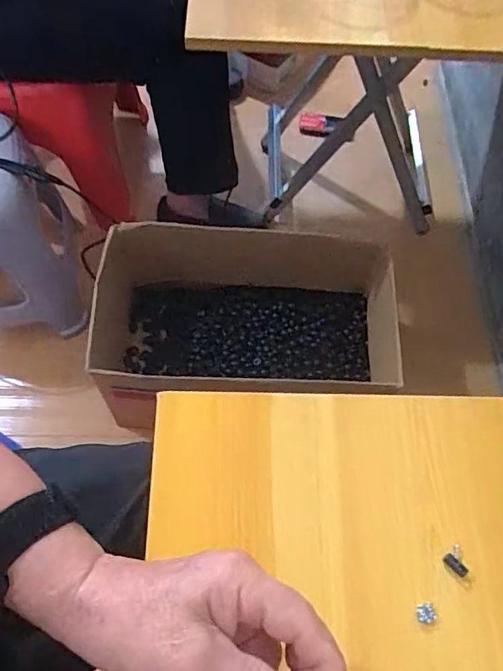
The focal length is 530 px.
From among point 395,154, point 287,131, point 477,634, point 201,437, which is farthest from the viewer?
point 287,131

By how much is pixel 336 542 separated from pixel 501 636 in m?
0.13

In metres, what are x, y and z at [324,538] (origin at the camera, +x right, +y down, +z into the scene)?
(0.055, 0.154, 0.380)

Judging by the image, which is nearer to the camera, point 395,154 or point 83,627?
point 83,627

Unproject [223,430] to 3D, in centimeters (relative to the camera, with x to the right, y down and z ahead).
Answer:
(-2.3, 8.0, 42.6)

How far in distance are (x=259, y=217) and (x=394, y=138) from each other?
31.6cm

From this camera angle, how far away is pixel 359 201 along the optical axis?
4.146 feet

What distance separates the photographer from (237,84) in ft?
5.04

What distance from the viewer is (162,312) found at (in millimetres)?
1094

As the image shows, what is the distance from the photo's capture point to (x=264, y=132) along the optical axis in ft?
4.67

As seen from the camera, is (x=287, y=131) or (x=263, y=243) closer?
(x=263, y=243)

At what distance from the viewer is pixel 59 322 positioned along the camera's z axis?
1069mm

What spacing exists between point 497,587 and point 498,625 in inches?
1.03

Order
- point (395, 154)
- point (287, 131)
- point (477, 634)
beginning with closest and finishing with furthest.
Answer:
point (477, 634) < point (395, 154) < point (287, 131)

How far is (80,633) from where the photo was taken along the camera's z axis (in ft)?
0.75

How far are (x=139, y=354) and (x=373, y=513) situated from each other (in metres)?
0.72

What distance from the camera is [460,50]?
696mm

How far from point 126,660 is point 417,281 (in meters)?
1.06

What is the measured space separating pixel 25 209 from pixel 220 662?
0.87m

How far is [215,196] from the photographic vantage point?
1.19 m

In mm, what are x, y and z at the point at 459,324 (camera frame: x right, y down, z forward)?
(413, -15, 1060)

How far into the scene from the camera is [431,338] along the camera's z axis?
1.07 meters

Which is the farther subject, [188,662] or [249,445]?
[249,445]
